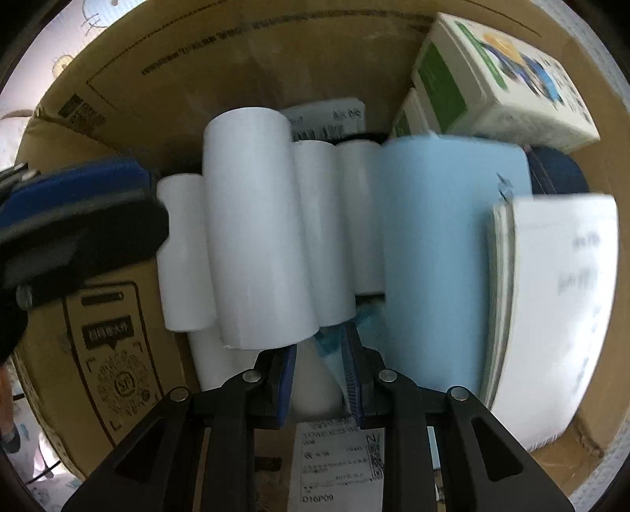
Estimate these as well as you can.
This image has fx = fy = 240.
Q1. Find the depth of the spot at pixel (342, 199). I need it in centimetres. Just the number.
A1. 13.3

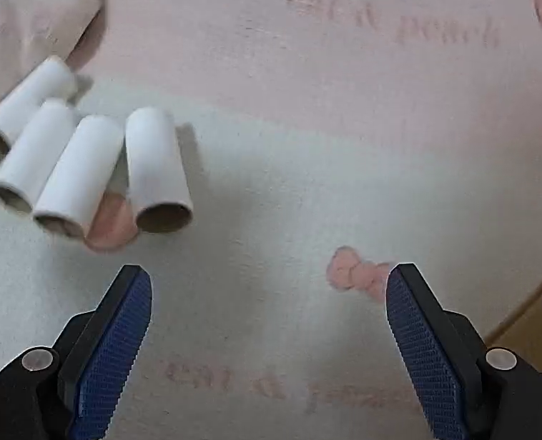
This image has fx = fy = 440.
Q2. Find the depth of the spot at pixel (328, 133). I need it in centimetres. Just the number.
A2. 33.0

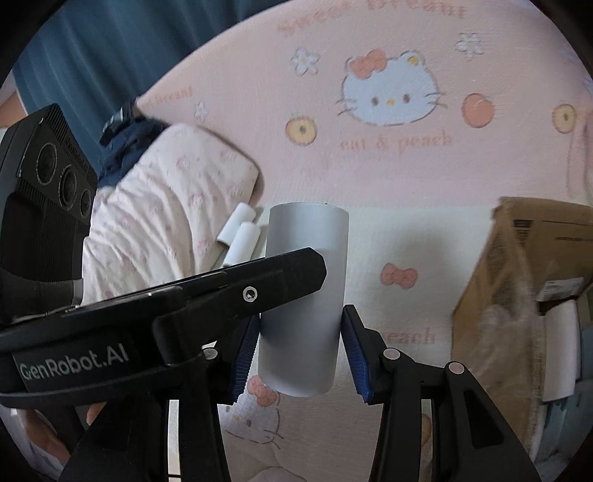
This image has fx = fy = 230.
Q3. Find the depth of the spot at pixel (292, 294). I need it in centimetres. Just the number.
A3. 8.7

